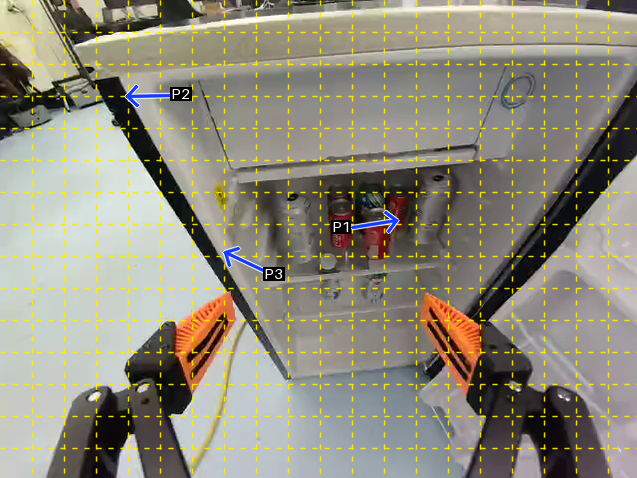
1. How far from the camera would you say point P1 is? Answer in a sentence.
The scene depth at point P1 is 55.7 cm.
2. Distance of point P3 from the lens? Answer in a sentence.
The estimated depth of point P3 from the camera is 31.5 cm.
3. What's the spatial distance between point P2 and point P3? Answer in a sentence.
Between point P2 and point P3, the distance is 18.5 cm.
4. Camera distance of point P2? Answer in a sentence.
From where the picture was taken, point P2 is about 17.6 cm away.
